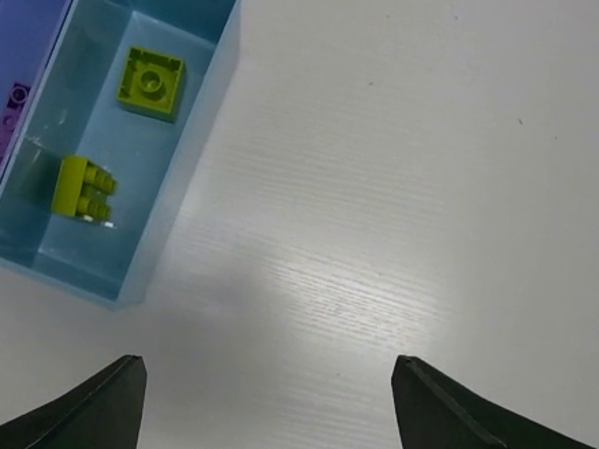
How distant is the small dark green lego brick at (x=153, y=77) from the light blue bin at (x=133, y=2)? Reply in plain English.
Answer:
My estimate is 46 millimetres.
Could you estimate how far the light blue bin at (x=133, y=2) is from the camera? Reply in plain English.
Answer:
The camera is 312 millimetres from the light blue bin at (x=133, y=2).
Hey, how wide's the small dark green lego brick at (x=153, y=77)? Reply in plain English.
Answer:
It measures about 36 millimetres.
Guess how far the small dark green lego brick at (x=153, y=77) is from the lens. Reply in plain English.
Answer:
Looks like 312 millimetres.
